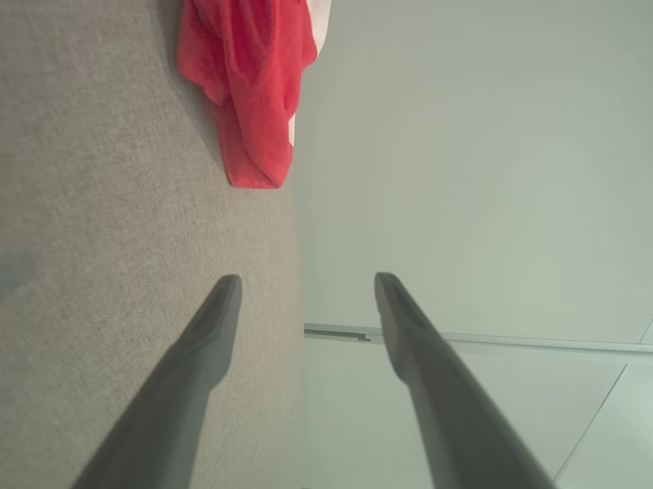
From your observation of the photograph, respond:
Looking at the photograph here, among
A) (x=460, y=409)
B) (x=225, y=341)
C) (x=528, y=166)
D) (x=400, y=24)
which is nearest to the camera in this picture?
(x=460, y=409)

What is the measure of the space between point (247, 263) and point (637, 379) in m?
1.245

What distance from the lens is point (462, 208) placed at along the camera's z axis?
2.633ft

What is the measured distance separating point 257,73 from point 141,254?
9.9 centimetres

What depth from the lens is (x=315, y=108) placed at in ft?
2.416

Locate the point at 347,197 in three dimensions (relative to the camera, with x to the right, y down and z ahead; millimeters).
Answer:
(50, -114, 819)

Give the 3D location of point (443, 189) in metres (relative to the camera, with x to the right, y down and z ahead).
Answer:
(0.268, -0.126, 0.790)

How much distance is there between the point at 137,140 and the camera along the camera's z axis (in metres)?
0.144

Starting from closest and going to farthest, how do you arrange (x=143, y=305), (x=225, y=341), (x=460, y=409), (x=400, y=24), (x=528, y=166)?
(x=460, y=409) → (x=225, y=341) → (x=143, y=305) → (x=400, y=24) → (x=528, y=166)

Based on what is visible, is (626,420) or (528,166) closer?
(528,166)

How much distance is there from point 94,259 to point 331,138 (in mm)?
687

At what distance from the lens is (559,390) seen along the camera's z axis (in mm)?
1012

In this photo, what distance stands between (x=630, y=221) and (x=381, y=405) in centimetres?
86.6

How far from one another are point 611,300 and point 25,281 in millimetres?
1134

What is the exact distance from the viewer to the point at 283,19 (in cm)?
15.1

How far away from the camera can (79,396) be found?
4.82 inches

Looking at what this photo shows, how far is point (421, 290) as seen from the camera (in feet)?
2.986

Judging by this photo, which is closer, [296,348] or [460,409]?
[460,409]

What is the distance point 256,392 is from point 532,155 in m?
0.747

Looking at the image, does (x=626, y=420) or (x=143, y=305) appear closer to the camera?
(x=143, y=305)

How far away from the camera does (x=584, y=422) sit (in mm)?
1063

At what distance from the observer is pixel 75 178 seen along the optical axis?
0.384 feet

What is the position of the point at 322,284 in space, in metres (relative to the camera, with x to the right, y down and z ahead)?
(-0.012, 0.114, 0.940)
